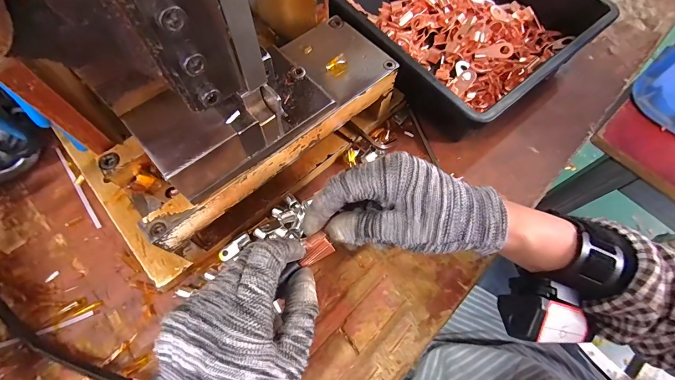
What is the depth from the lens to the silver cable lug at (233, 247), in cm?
28.5
